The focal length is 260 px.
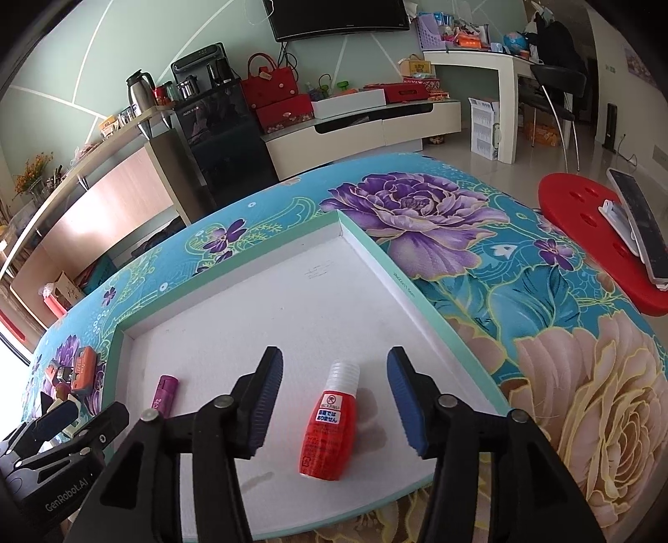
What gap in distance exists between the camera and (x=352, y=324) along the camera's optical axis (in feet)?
0.619

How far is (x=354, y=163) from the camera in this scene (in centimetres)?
38.1

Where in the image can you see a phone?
(639, 222)

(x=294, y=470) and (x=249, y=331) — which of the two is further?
(x=249, y=331)

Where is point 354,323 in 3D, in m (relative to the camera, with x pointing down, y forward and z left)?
(0.027, 0.189, -0.016)

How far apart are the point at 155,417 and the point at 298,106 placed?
4.877 feet

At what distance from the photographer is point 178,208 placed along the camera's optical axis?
32.97 inches

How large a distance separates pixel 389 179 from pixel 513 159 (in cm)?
153.6

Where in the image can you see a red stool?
(585, 234)

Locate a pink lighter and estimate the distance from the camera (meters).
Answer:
[165,395], 0.165 meters

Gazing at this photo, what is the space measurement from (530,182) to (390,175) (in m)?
1.323

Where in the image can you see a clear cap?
[342,379]

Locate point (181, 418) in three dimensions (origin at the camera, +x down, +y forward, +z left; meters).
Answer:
(0.045, 0.068, 0.051)

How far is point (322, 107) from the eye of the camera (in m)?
1.095

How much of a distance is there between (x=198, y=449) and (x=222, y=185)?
128.0 centimetres

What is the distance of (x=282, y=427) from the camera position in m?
0.146

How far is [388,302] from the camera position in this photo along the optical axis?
195 mm

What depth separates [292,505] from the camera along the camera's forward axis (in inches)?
4.30

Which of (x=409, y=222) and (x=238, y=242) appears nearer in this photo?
(x=409, y=222)

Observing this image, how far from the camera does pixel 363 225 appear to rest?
0.267 metres

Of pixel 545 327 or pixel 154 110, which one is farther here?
pixel 154 110
